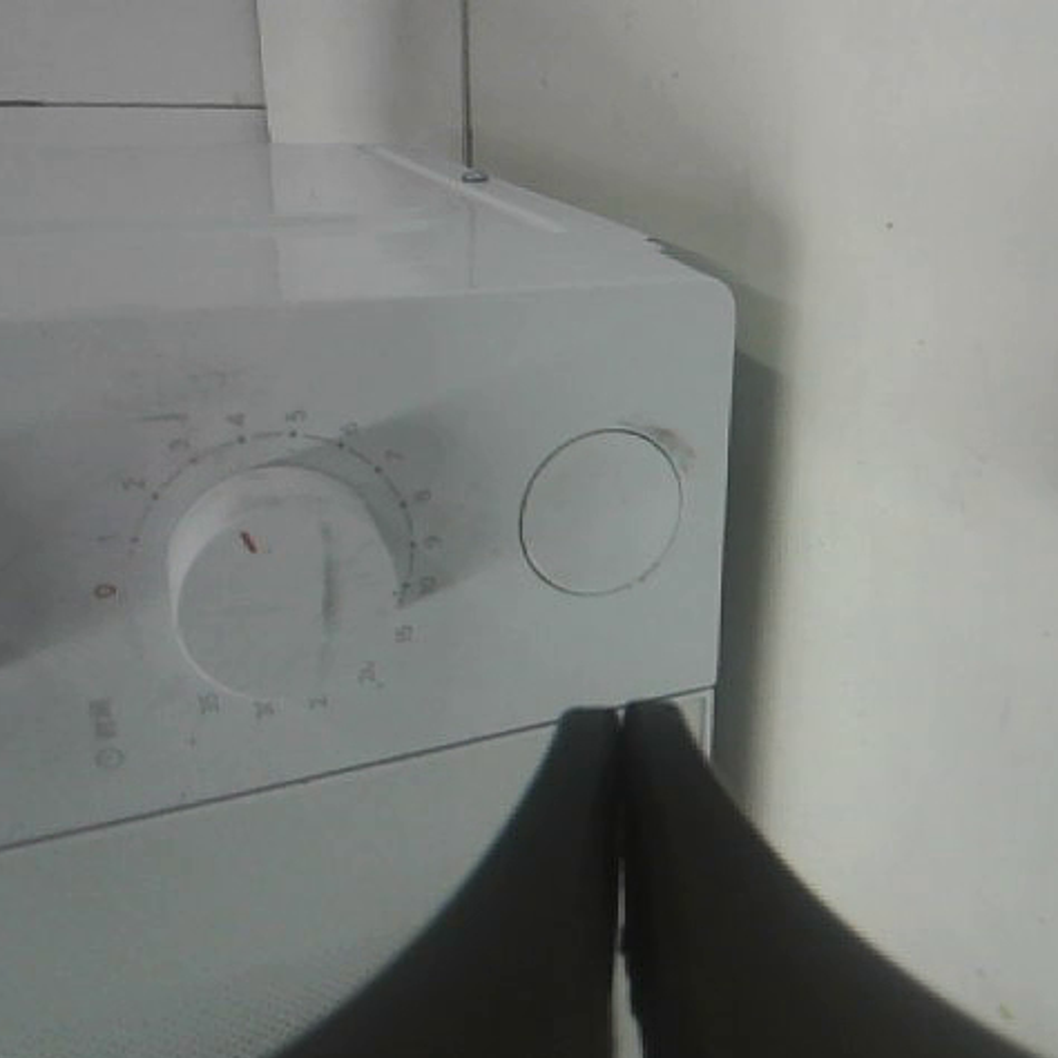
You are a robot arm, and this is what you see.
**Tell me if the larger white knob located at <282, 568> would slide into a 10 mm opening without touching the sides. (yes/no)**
no

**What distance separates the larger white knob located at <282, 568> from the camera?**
The larger white knob located at <282, 568> sits about 183 mm away.

